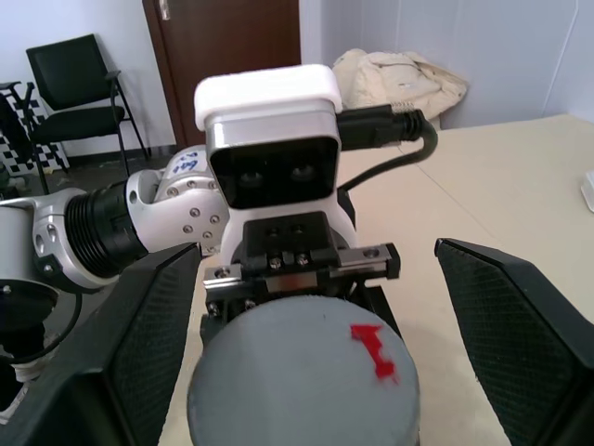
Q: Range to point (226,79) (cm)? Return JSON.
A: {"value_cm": 11.4}
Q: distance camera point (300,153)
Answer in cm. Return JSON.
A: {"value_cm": 11.3}
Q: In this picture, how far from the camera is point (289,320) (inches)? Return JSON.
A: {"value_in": 3.4}
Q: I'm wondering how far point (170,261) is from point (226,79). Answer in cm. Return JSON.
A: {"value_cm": 6.2}
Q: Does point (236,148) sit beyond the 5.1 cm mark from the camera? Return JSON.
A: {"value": true}
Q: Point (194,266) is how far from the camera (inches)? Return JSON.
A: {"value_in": 3.8}
